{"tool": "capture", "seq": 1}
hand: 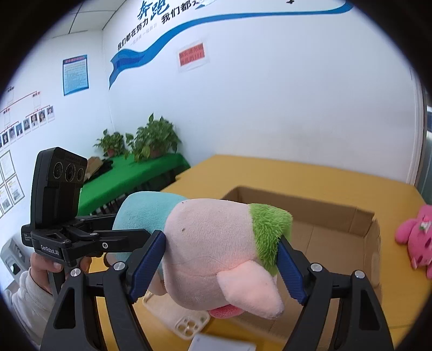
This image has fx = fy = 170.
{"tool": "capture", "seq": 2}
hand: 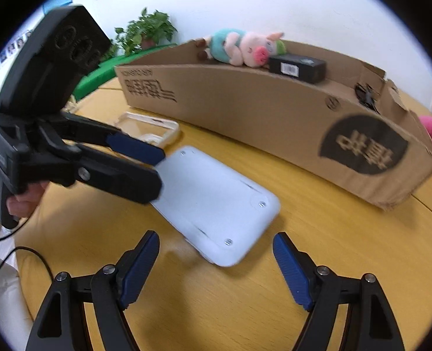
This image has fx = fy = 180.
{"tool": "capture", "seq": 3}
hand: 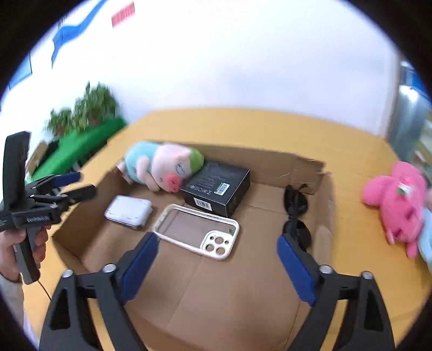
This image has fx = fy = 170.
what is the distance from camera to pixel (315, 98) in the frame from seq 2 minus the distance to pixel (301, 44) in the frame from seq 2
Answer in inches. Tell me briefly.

-8 inches, approximately.

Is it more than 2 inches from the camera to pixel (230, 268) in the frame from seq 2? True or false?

True

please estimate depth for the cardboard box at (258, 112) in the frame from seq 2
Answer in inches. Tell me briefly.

6 inches.

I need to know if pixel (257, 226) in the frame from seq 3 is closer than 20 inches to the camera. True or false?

True

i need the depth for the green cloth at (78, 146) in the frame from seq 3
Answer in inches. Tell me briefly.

Estimated at 31 inches.

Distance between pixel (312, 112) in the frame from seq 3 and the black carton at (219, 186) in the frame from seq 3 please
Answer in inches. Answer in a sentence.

The distance is about 27 inches.

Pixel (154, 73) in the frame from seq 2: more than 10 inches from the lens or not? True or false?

False

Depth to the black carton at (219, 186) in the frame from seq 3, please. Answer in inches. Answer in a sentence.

Its depth is about 11 inches.

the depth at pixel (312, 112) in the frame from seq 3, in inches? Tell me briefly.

Depth: 25 inches.

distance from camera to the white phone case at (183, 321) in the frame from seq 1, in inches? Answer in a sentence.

I'd estimate 10 inches.

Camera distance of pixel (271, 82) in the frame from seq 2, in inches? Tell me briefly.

Estimated at 5 inches.

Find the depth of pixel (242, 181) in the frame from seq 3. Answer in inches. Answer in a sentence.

It's roughly 11 inches from the lens.

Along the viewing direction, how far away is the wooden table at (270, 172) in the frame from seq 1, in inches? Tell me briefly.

Around 31 inches.

